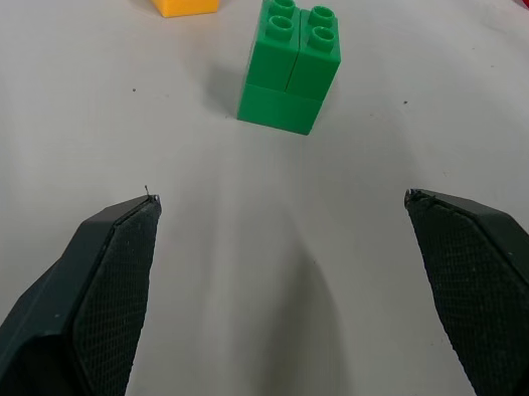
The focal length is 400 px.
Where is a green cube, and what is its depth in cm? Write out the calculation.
Position in the image: (317, 63)
Edges: (298, 49), (340, 57)
Size in the image = sqrt((340 - 298)^2 + (57 - 49)^2) = 43 px
Real size: about 1.5 cm
Depth = focal length * real size / size in the image = 400 * 1.5 / 43 = 14.0 cm
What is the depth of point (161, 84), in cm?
16.6
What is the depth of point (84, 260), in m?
0.066
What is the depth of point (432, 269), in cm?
8.9
